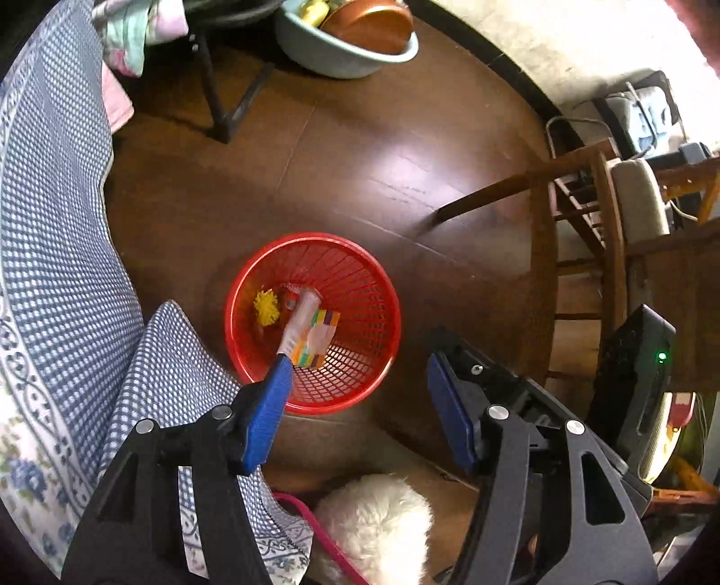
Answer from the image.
Measure how far the surface at column 477, row 105 and the surface at column 327, row 313 are from each other.
Answer:
92.0 cm
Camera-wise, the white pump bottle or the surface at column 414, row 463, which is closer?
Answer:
I'd need a view that shows the white pump bottle, and this one doesn't.
what is distance of the surface at column 299, row 497 to the camera
Answer:
43.5 cm
dist the yellow fluffy scrap located at column 266, row 308 to the surface at column 473, row 467?
Answer:
38.9 cm
